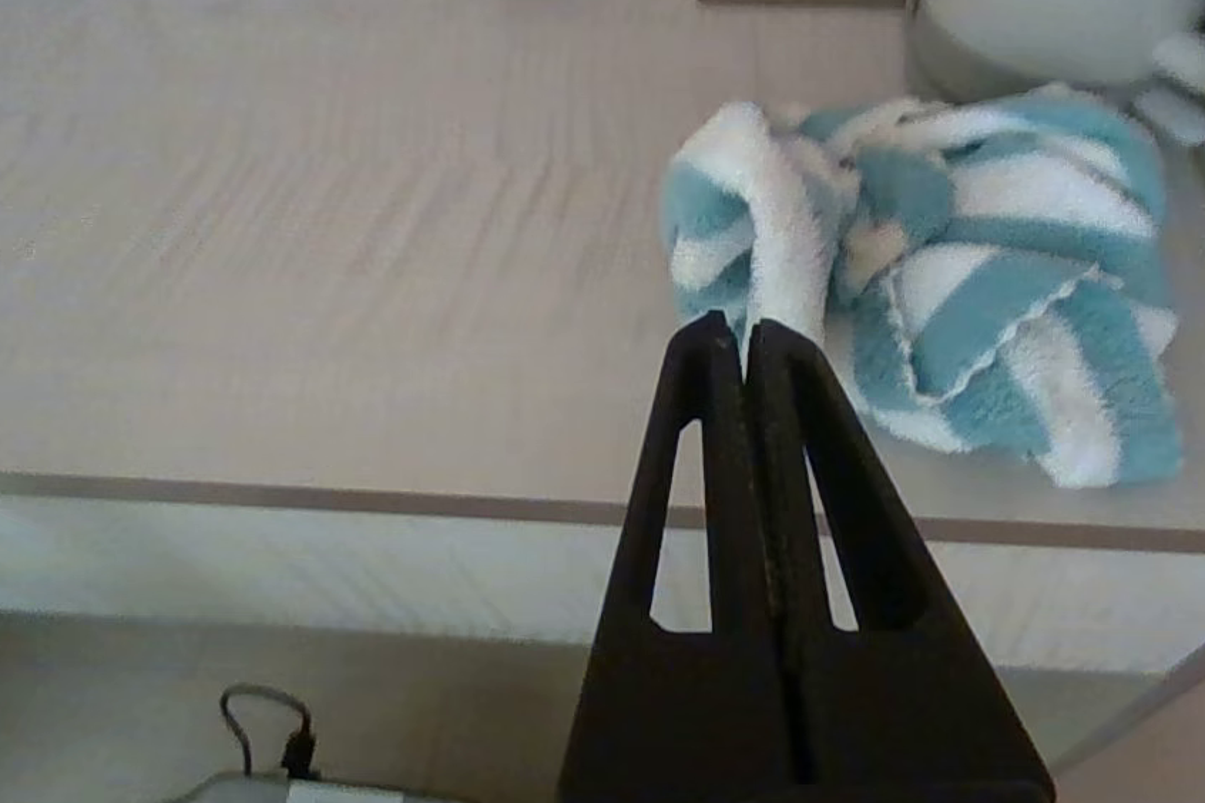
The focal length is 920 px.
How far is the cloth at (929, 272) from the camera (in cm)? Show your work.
Real size ≈ 20.4 cm
Opposite edges: (663, 248), (1170, 295)
Size in pixels = √((1170 - 663)² + (295 - 248)²) = 509 px
Distance from the camera = focal length × real size / size in pixels = 920 × 20.4 / 509 = 36.9 cm
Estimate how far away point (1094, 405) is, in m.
0.34
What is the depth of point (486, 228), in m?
0.47
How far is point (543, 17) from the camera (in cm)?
57.0
